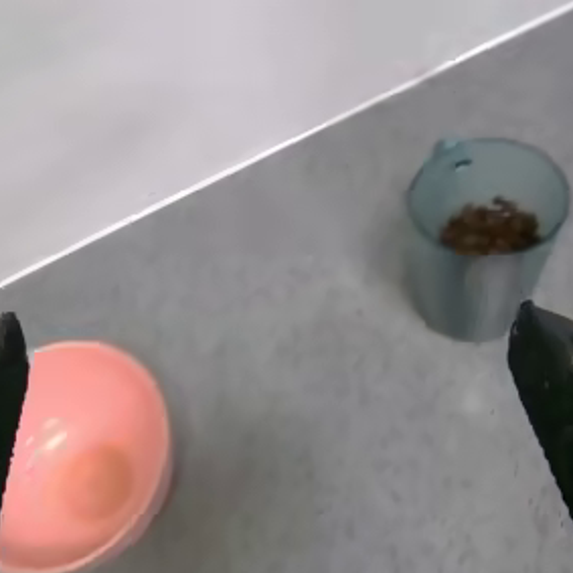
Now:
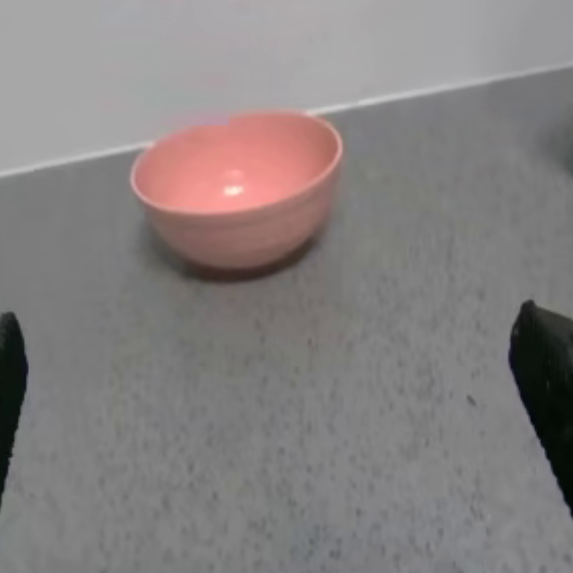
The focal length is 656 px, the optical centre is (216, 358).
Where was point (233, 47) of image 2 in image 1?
[3, 198]
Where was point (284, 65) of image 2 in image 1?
[69, 194]
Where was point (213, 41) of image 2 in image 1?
out of view
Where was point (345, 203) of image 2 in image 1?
[187, 390]
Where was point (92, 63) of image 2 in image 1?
out of view
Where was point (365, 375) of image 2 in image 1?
out of view
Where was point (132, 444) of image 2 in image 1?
out of view
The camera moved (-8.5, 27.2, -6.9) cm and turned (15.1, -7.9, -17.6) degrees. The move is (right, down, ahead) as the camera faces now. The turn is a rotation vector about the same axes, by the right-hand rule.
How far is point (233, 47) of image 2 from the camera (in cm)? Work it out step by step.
In image 1: (3, 198)
Lens distortion: small
Corrected for the turn = (3, 198) rotated by (-15.1, 7.9, 17.6) degrees = (133, 334)
Disparity in y = 334 - 47 = 287 px
Pixels from centre = 334 - 358 = -24 px
Depth = (focal length * move down - pixels from centre * move ahead) / disparity = (656 * 27.2 - (-24) * (-6.9)) / 287 = (17843.2 - 165.6) / 287 = 17677.6 / 287 = 61.6 cm
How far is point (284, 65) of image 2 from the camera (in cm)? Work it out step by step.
In image 1: (69, 194)
Lens distortion: small
Corrected for the turn = (69, 194) rotated by (-15.1, 7.9, 17.6) degrees = (192, 348)
Disparity in y = 348 - 65 = 283 px
Pixels from centre = 348 - 358 = -10 px
Depth = (focal length * move down - pixels from centre * move ahead) / disparity = (656 * 27.2 - (-10) * (-6.9)) / 283 = (17843.2 - 69) / 283 = 17774.2 / 283 = 62.8 cm
